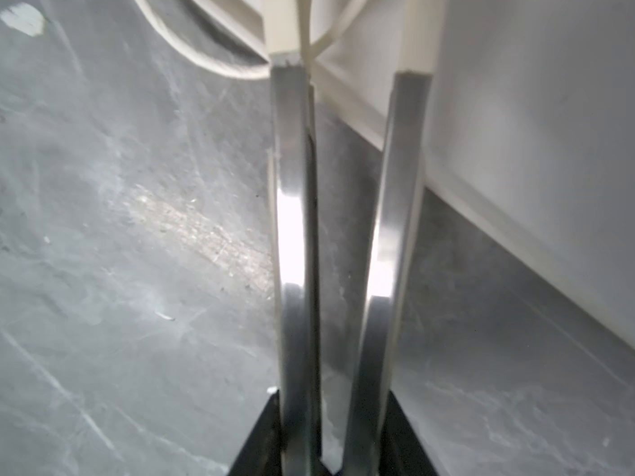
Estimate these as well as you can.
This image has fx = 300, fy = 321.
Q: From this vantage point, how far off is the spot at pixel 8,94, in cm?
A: 10.4 cm
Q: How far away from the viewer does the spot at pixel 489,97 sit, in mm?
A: 91 mm
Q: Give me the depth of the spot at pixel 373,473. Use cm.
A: 7.5 cm
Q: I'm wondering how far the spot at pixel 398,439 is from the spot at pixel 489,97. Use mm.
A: 95 mm
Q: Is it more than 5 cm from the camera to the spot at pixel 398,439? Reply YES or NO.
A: YES
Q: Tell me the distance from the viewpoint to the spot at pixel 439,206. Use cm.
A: 10.3 cm
